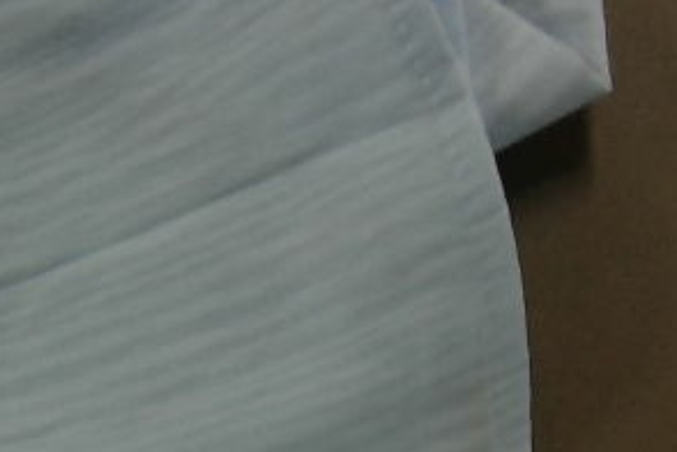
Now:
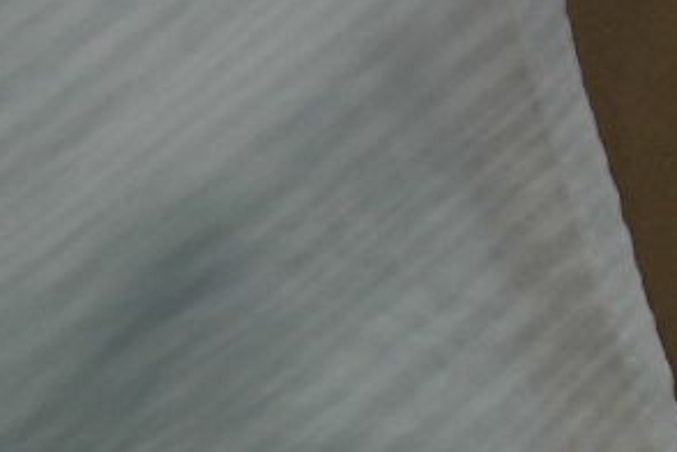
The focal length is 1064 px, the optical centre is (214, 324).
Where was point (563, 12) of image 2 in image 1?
[527, 416]
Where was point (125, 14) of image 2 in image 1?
[222, 317]
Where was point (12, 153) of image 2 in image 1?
[119, 387]
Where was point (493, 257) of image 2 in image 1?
out of view
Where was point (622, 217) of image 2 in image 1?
out of view
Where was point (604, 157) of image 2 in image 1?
out of view
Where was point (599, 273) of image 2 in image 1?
out of view
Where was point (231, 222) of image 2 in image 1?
out of view
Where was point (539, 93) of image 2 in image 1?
out of view
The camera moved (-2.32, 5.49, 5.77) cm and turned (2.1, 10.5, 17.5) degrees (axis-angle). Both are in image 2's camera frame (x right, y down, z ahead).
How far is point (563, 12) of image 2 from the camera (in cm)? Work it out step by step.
Match in image 1: (527, 416)
Lens distortion: small
Without the rotation = (527, 416) rotated by (-2.1, -10.5, -17.5) degrees = (345, 385)
Disparity in y = 385 - 12 = 373 px
Pixels from centre = 385 - 324 = 61 px
Depth = (focal length * move down - pixels from centre * move ahead) / disparity = (1064 * 5.49 - 61 * 5.77) / 373 = (5841.36 - 351.97) / 373 = 5489.39 / 373 = 14.7 cm
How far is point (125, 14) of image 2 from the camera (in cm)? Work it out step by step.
Match in image 1: (222, 317)
Lens distortion: small
Without the rotation = (222, 317) rotated by (-2.1, -10.5, -17.5) degrees = (32, 384)
Disparity in y = 384 - 14 = 370 px
Pixels from centre = 384 - 324 = 60 px
Depth = (focal length * move down - pixels from centre * move ahead) / disparity = (1064 * 5.49 - 60 * 5.77) / 370 = (5841.36 - 346.2) / 370 = 5495.16 / 370 = 14.9 cm
